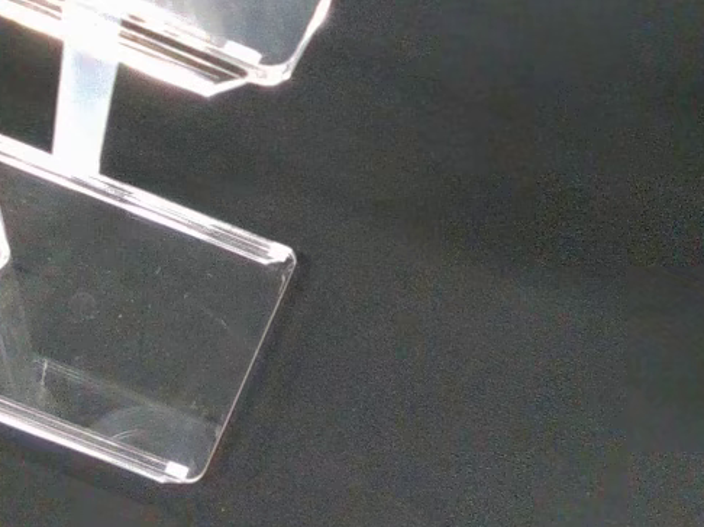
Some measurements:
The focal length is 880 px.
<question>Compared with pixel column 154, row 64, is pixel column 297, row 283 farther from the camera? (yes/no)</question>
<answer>yes</answer>
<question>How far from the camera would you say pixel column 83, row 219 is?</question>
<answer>roughly 328 mm</answer>
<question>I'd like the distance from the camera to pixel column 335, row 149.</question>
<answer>roughly 373 mm</answer>
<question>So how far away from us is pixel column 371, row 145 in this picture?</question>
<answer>roughly 378 mm</answer>
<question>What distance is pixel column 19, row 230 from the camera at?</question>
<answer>roughly 320 mm</answer>
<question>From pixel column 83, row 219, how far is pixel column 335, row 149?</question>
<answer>roughly 108 mm</answer>
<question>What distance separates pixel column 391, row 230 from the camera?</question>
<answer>roughly 358 mm</answer>
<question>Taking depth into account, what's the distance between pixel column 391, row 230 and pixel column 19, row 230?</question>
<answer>roughly 141 mm</answer>
